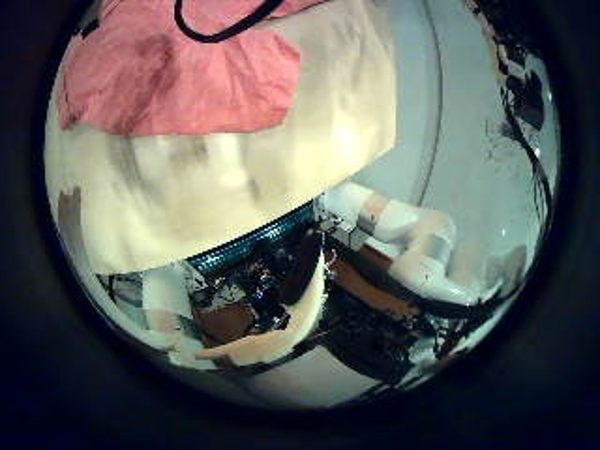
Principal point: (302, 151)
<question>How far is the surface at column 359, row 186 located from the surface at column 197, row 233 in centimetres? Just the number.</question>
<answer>33.9</answer>
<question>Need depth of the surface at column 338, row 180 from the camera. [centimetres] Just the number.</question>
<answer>32.9</answer>
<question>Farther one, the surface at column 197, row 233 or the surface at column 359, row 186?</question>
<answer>surface at column 359, row 186</answer>
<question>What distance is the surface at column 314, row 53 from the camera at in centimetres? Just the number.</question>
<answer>21.1</answer>
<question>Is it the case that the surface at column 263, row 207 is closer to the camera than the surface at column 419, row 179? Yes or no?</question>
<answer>Yes</answer>
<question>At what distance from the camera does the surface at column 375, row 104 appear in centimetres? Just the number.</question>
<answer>36.5</answer>
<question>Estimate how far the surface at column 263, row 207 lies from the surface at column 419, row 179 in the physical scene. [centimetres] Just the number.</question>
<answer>111.5</answer>
